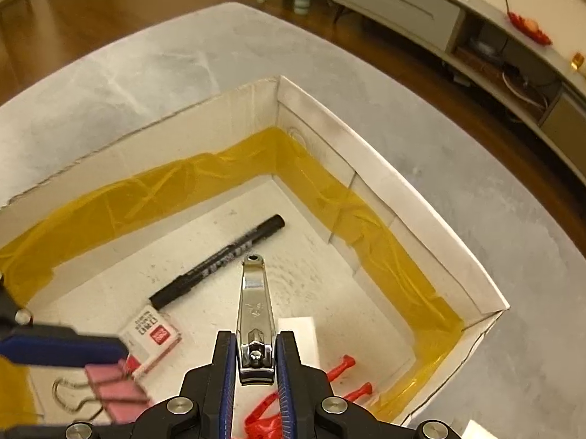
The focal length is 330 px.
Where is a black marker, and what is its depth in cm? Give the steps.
Location: (219, 262)
Edge pixels: (152, 305), (282, 217)
Size in pixels = √((282 - 152)² + (305 - 217)²) = 157 px
Actual size ≈ 13.5 cm
Depth = focal length × actual size / size in pixels = 330 × 13.5 / 157 = 28.4 cm
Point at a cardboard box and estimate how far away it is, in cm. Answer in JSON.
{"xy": [391, 189], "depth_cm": 18.7}
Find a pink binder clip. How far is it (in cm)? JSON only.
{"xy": [119, 397], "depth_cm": 11.6}
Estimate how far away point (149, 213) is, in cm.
26.3
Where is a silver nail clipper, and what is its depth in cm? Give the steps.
Location: (254, 313)
Edge pixels: (237, 319), (274, 319)
Size in pixels = 274 - 237 = 37 px
Actual size ≈ 1.4 cm
Depth = focal length × actual size / size in pixels = 330 × 1.4 / 37 = 12.5 cm
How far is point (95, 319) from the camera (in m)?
0.262
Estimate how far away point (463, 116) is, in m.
1.119
